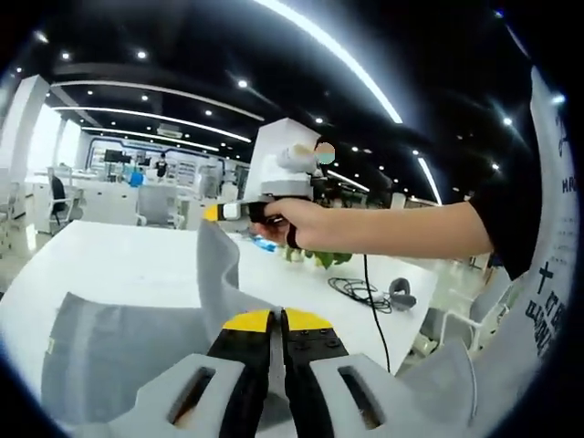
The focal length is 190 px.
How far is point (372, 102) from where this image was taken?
2.56 meters

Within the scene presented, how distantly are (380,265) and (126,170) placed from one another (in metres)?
6.23

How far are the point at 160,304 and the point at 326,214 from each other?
1.494 feet

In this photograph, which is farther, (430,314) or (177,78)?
(177,78)

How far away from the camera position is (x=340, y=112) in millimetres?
3142

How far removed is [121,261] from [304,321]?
2.327 feet

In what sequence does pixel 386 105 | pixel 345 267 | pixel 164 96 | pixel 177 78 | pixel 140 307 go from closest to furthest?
pixel 140 307 → pixel 345 267 → pixel 386 105 → pixel 177 78 → pixel 164 96

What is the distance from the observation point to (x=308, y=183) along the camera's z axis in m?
0.26

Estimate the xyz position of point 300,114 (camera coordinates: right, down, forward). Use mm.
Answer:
(319, -2199, 3522)

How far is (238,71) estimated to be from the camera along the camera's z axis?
239.6cm

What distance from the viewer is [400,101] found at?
7.021ft

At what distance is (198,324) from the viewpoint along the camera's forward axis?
0.37 metres

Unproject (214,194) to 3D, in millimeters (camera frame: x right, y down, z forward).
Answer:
(-1358, -530, 3565)

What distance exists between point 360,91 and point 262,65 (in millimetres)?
1595

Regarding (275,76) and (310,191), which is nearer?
(310,191)

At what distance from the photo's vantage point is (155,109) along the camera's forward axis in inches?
138.35

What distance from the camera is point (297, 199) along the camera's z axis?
0.24m
